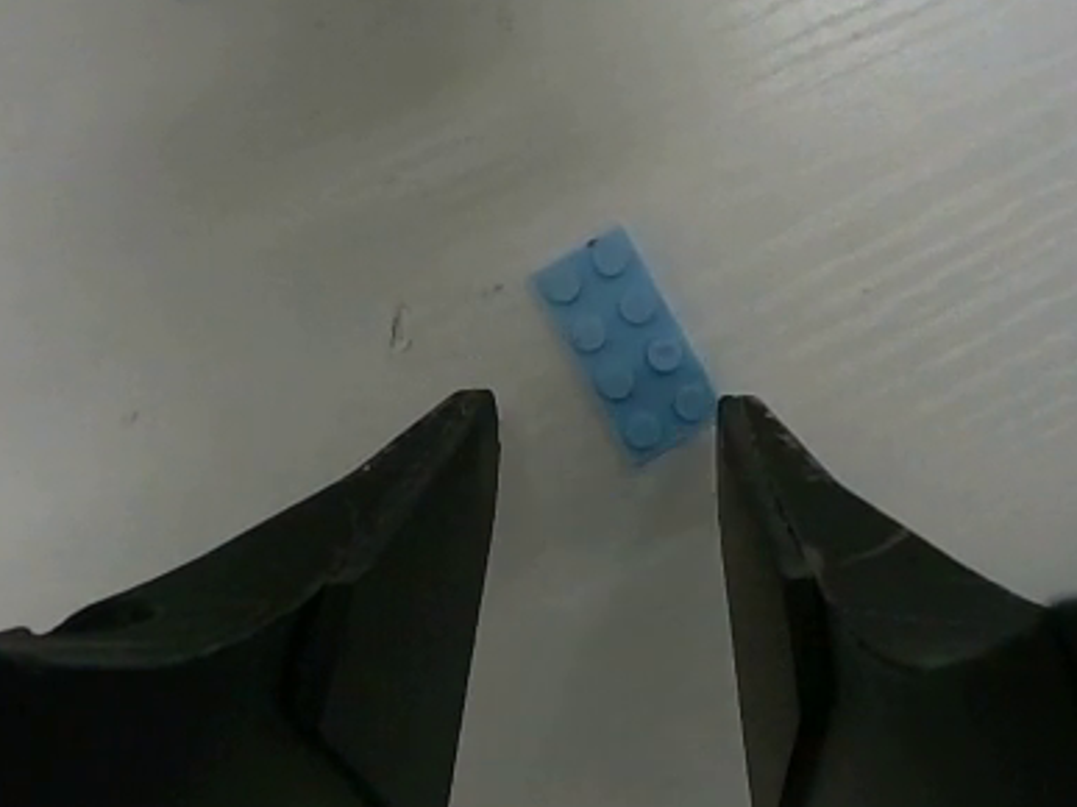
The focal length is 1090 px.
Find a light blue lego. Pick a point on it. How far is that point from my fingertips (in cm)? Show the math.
Where the fingertips would meet: at (616, 404), depth ≈ 14.9 cm
Light blue lego: at (608, 310), depth ≈ 16.1 cm
Ahead = object depth − fingertip depth = 16.1 − 14.9 = 1.2 cm
Right of the fingertips ≈ -0.2 cm
Down from the fingertips ≈ -1.3 cm
Straight-line distance = √(ahead² + right² + down²) = √(1.2² + (-0.2)² + (-1.3)²) = 1.8 cm
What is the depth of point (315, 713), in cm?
7.1
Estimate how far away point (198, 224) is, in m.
0.16
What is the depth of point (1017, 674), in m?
0.04
